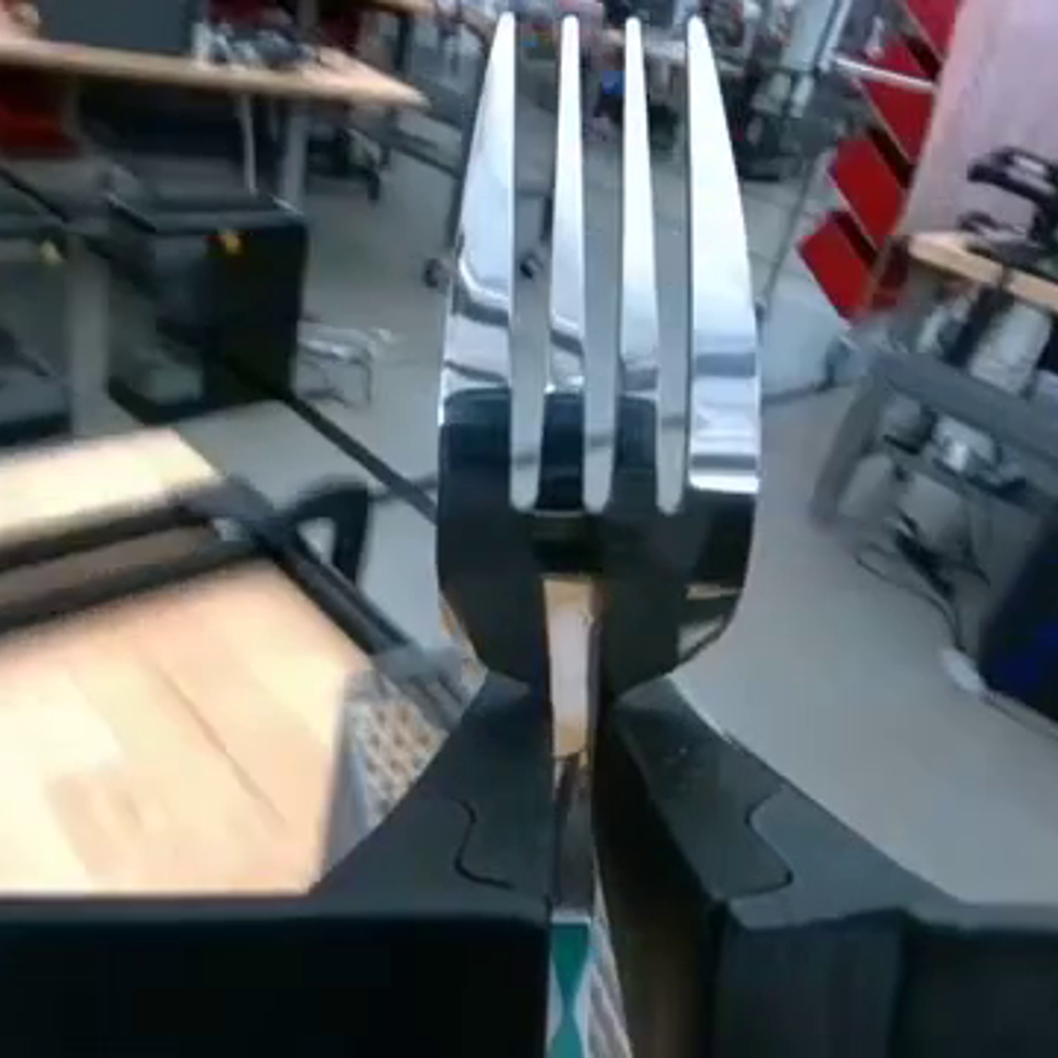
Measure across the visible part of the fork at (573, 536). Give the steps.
Real size: about 2.9 cm
Endpoints: (439, 536), (750, 536)
Size in pixels = 750 - 439 = 311 px
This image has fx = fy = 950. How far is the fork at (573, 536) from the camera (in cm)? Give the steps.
Depth = focal length * real size / size in pixels = 950 * 2.9 / 311 = 8.9 cm
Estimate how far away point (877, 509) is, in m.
2.798
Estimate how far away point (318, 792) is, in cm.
50.0
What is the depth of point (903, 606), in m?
2.430
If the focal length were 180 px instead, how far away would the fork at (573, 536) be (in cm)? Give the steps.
Depth = focal length * real size / size in pixels = 180 * 2.9 / 311 = 1.7 cm
